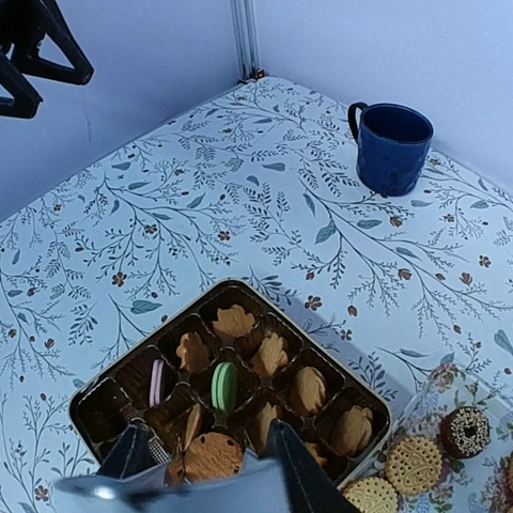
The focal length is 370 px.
After a forward step of 200 millimeters, would the gripper's fingertips sit beyond the brown cookie at (351, 435)?
Options: Yes | No

Yes

Is the golden cookie at (415, 460) sitting left or right of the compartmented gold tin at (113, 401) in the photo?
Options: left | right

right

Along the horizontal axis, is the floral tray at (472, 485) right of the end effector?
Options: No | Yes

Yes

To reach the compartmented gold tin at (113, 401) in this image, which way should the floral tray at (472, 485) go vertically?
Options: up | down

up

To get the brown cookie at (351, 435) over to the floral tray at (472, 485), would it have to go right or left in the image?
Options: left | right

right

Does pushing the gripper 300 millimeters ahead make its fingertips undershoot the compartmented gold tin at (113, 401)?
Options: No | Yes

No

